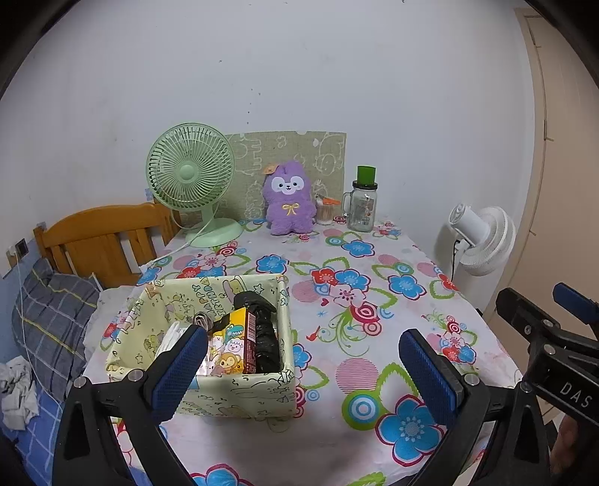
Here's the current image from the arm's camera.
**Question:** Suppose the picture is shown in a mirror. Does the pale yellow fabric box at x=149, y=317 then appear on the right?
**Answer:** Yes.

**Question:** If the white floor fan at x=483, y=239 is towed to the left on screen, is it being pulled toward the purple plush toy at x=288, y=203?
**Answer:** Yes.

**Question:** In a pixel editor, which arrow, left or right, would you hold to drag a marker placed on the white floor fan at x=483, y=239 over to the purple plush toy at x=288, y=203?
**Answer:** Left.

**Question:** If a robot mixed up left and right and fetched what it thought was the left one of the green lid at x=366, y=175 and the green desk fan at x=191, y=179 in this image, which would it bring, the green lid at x=366, y=175 or the green desk fan at x=191, y=179?
**Answer:** The green lid.

